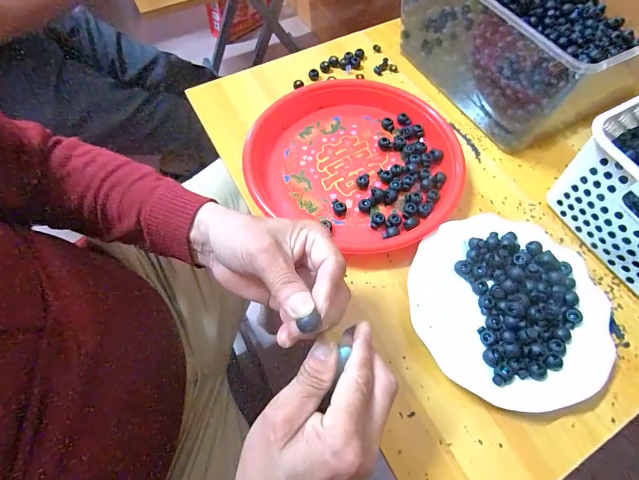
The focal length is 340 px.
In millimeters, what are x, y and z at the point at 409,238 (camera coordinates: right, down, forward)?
(93, -2, 350)

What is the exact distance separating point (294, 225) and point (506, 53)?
454 mm

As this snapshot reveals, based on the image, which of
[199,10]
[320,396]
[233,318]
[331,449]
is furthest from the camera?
[199,10]

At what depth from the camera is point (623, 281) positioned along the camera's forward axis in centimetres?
35.1

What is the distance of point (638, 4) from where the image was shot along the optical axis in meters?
0.534

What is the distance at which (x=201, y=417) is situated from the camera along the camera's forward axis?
1.238ft

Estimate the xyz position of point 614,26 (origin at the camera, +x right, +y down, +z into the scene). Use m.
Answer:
(0.413, -0.298, 0.464)

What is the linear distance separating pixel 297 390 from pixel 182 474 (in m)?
0.211

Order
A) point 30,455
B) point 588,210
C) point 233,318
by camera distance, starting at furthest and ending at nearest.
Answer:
point 233,318, point 588,210, point 30,455

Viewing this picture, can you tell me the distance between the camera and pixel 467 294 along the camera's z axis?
0.343 meters

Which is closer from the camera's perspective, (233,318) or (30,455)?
(30,455)

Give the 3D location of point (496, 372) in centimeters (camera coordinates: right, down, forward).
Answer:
(15.5, 11.6, 29.8)

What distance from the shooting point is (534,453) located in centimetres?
28.8

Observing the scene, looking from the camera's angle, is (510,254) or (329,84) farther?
(329,84)

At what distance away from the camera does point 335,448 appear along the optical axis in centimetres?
19.4

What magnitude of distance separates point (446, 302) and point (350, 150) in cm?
21.9

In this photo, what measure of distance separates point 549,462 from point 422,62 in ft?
1.674

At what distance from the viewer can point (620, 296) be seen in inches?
13.77

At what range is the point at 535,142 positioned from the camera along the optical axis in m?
0.442

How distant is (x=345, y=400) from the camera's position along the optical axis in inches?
8.27

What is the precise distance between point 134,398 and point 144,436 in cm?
3.8

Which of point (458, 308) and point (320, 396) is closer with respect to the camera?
point (320, 396)

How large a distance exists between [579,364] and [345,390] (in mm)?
236
